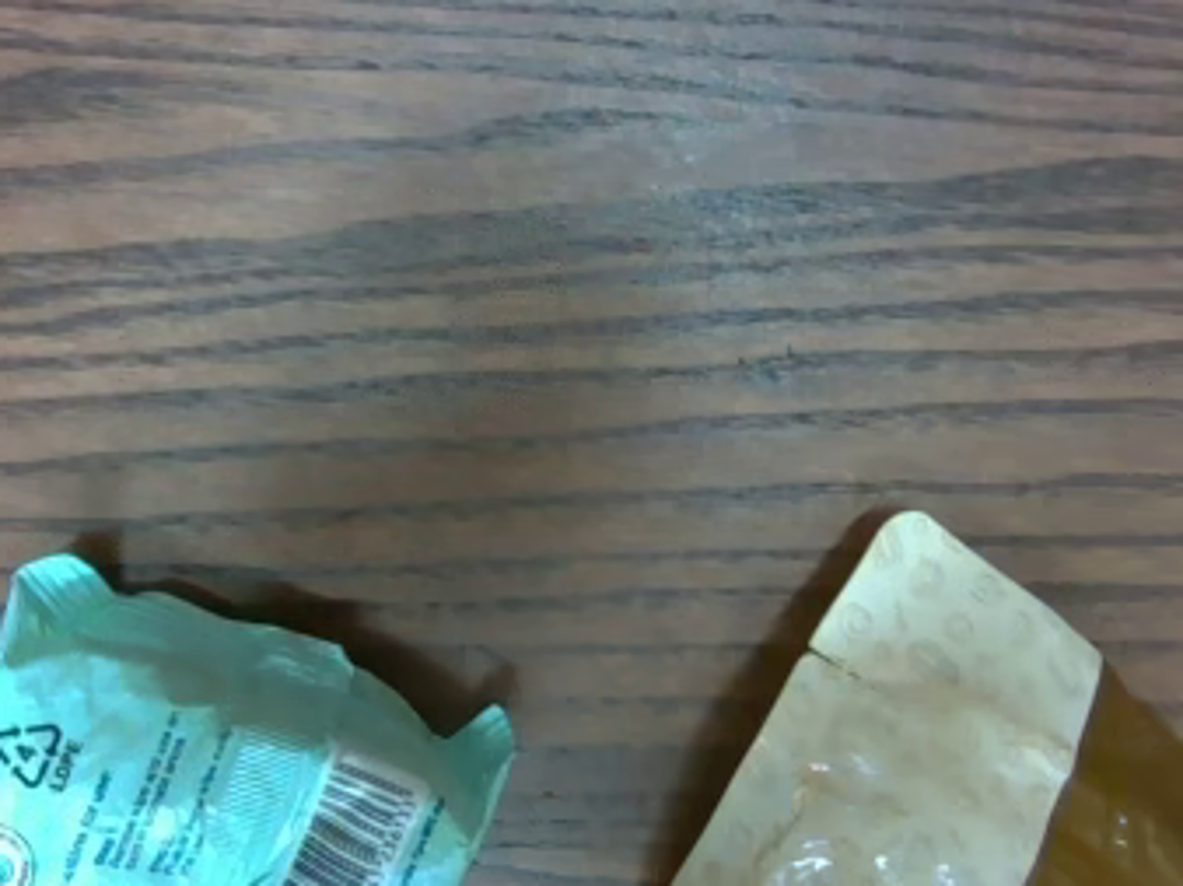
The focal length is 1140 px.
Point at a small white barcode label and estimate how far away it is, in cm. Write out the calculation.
Location: (376, 800)
Endpoints: (309, 830), (394, 870)
Apparent size = √((394 − 309)² + (870 − 830)²) = 94 px
Real size ≈ 1.4 cm
Depth = focal length × real size / apparent size = 1140 × 1.4 / 94 = 17.0 cm
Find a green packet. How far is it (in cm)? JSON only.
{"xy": [222, 817], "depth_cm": 16.6}
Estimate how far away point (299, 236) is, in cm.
17.0
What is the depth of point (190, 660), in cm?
16.8
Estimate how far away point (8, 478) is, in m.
0.18
